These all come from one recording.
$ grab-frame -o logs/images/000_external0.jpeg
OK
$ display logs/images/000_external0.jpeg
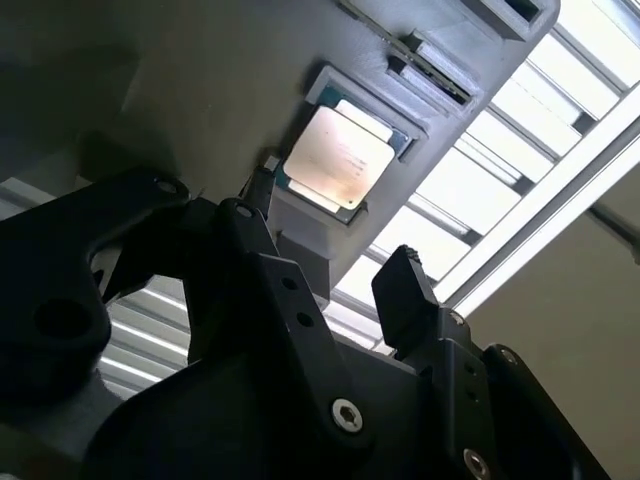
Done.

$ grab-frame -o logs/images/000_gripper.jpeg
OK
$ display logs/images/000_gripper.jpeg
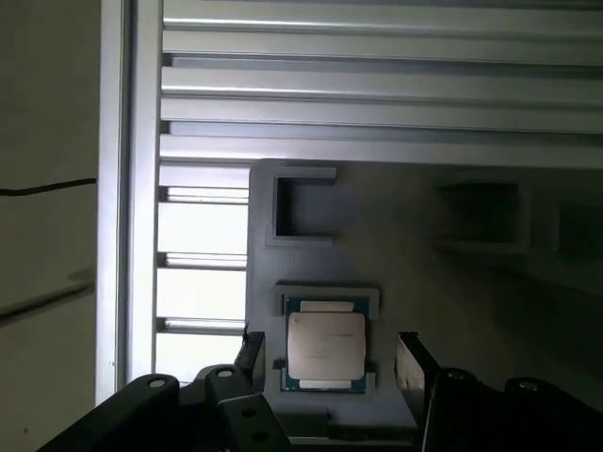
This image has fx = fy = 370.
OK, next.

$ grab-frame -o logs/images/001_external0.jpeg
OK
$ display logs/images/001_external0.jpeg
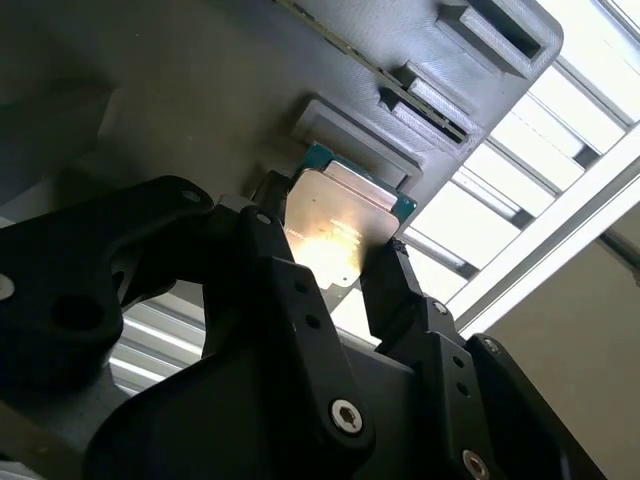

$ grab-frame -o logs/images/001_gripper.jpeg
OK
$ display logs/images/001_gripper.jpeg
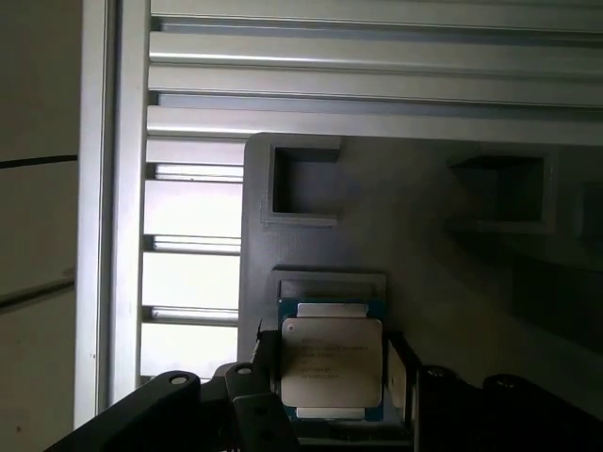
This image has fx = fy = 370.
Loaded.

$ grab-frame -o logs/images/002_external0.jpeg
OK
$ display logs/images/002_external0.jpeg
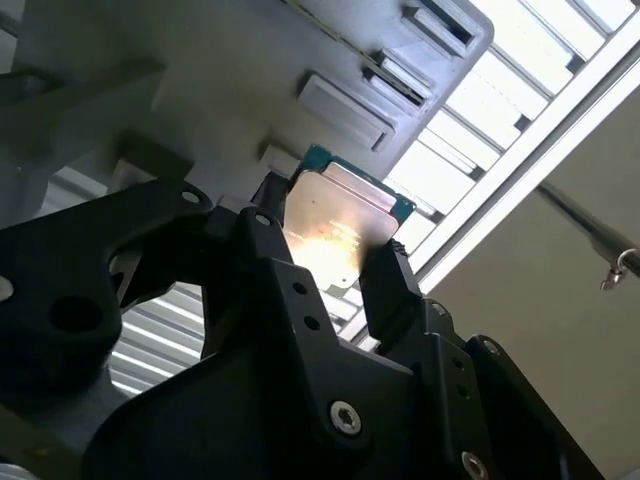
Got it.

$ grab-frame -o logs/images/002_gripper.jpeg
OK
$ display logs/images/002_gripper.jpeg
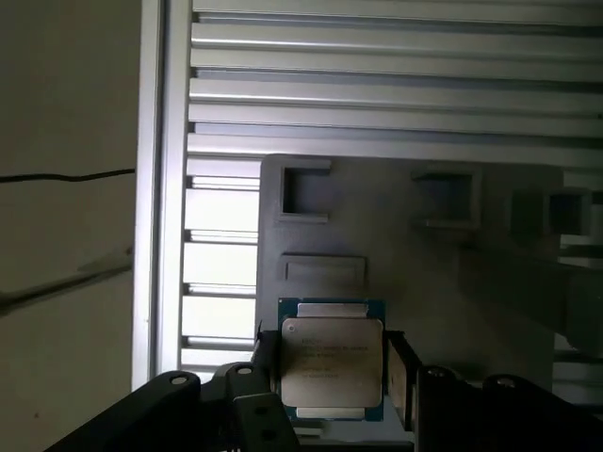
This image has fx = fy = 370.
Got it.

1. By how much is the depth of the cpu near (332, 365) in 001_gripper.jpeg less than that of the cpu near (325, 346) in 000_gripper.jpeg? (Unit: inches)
1.9 inches.
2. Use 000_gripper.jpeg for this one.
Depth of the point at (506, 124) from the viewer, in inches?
Approx. 8.6 inches.
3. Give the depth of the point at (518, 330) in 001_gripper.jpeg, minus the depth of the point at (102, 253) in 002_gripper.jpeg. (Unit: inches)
-35.2 inches.
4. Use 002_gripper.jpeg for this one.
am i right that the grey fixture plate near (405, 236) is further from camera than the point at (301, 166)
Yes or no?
Yes.
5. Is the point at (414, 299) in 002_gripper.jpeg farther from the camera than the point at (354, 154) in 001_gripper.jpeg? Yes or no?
Yes.
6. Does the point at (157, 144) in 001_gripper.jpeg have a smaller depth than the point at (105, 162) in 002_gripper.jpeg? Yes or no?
Yes.
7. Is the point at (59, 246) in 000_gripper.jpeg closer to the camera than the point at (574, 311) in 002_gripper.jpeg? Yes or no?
No.
